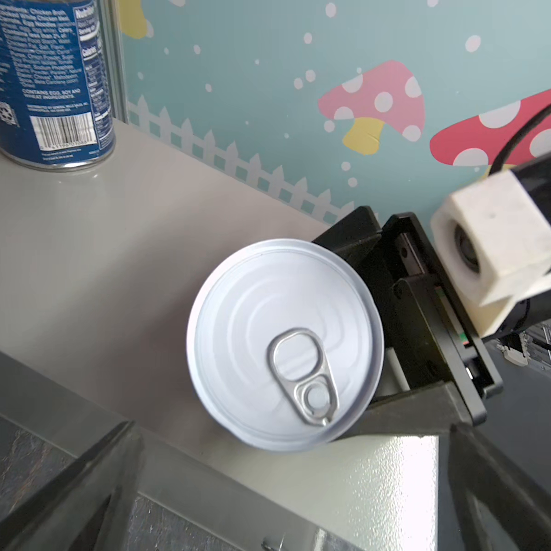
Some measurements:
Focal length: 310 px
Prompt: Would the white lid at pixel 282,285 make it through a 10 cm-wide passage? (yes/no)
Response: Yes

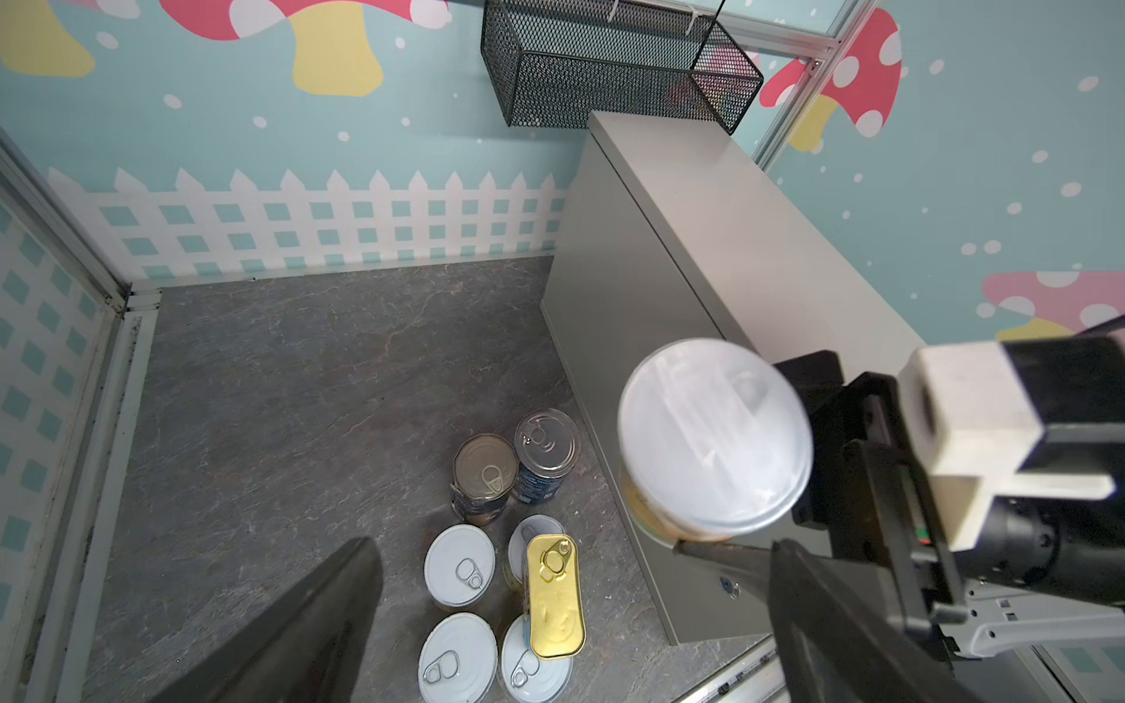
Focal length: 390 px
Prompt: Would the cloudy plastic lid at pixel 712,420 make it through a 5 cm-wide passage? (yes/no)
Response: No

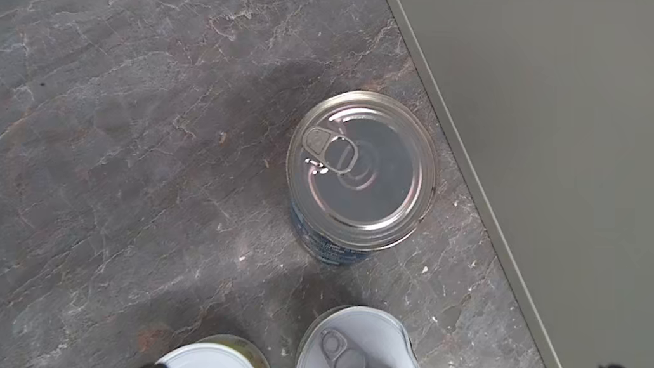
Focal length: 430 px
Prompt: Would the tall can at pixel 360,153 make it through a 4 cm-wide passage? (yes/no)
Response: No

